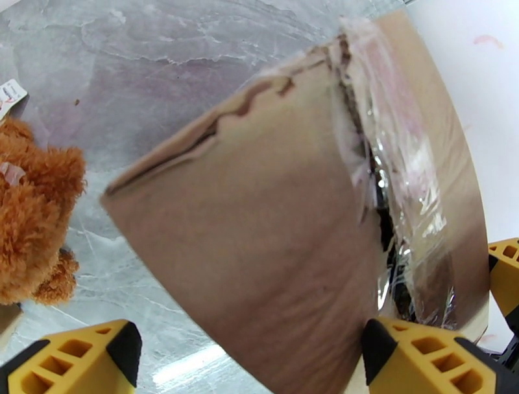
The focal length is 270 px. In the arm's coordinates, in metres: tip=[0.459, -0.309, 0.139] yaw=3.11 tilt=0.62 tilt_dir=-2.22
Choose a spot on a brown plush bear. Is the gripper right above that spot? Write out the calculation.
Brown plush bear: pixel (32, 214)
Going straight down, the gripper lands at: (192, 264)
Gap right in the picture ≈ -0.093 m
Gap up in the picture ≈ 0.043 m
Picture right, in the arm's axes = (cos(yaw), sin(yaw)) = (cos(3.11), sin(3.11)) = (-1.000, 0.032)
Picture up, in the arm's axes = (-sin(yaw), cos(yaw)) = (-0.032, -1.000)
Move = gap right × picture right + gap up × picture up = -0.093 × (-1.000, 0.032) + 0.043 × (-0.032, -1.000) = (0.092, -0.046) m
Goal = tip + move = (0.459, -0.309) + (0.092, -0.046) = (0.551, -0.355) m
Distance to move = √(0.092² + (-0.046)²) = 0.103 m
Lined up (within 0.02 m)? 0.103 ≥ 0.02, so no
